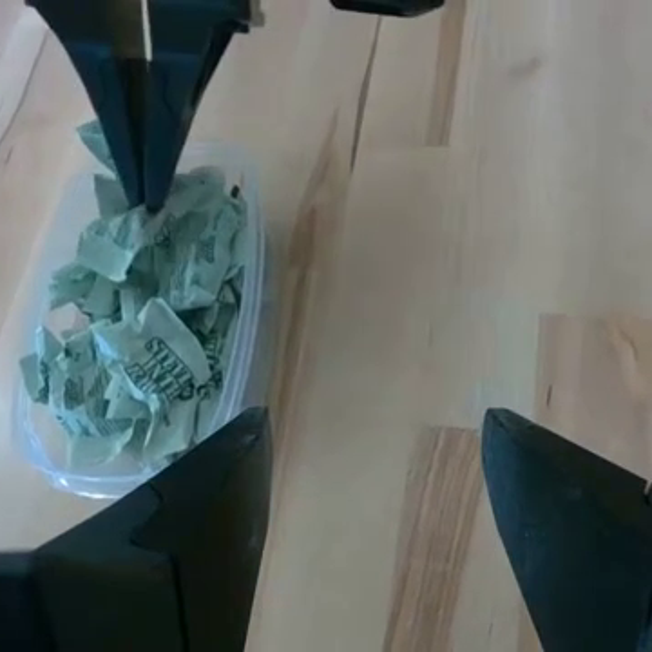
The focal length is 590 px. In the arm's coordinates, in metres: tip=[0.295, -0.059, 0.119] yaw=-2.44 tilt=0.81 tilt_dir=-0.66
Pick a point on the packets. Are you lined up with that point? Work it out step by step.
Packets: at (143, 317)
Where the gripper would land if lowered straight down: (424, 518)
Offset right in the image ~ -0.092 m
Offset up in the image ~ 0.066 m
Image right, in the arm's axes = (cos(yaw), sin(yaw)) = (cos(-2.44), sin(-2.44)) = (-0.764, -0.645)
Image up, in the arm's axes = (-sin(yaw), cos(yaw)) = (0.645, -0.764)
Move = offset right * image right + offset up * image up = -0.092 * (-0.764, -0.645) + 0.066 * (0.645, -0.764) = (0.113, 0.009) m
Target = tip + move = (0.295, -0.059) + (0.113, 0.009) = (0.408, -0.050) m
Distance to move = sqrt(0.113**2 + 0.009**2) = 0.113 m
Lined up (within 0.02 m)? 0.113 >= 0.02, so no
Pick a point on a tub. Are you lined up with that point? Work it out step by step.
Tub: at (252, 272)
Where the gripper would land if lowered straight down: (424, 518)
Offset right in the image ~ -0.055 m
Offset up in the image ~ 0.086 m
Image right, in the arm's axes = (cos(yaw), sin(yaw)) = (cos(-2.44), sin(-2.44)) = (-0.764, -0.645)
Image up, in the arm's axes = (-sin(yaw), cos(yaw)) = (0.645, -0.764)
Move = offset right * image right + offset up * image up = -0.055 * (-0.764, -0.645) + 0.086 * (0.645, -0.764) = (0.097, -0.030) m
Target = tip + move = (0.295, -0.059) + (0.097, -0.030) = (0.392, -0.089) m
Distance to move = sqrt(0.097**2 + (-0.030)**2) = 0.102 m
Lined up (within 0.02 m)? 0.102 >= 0.02, so no
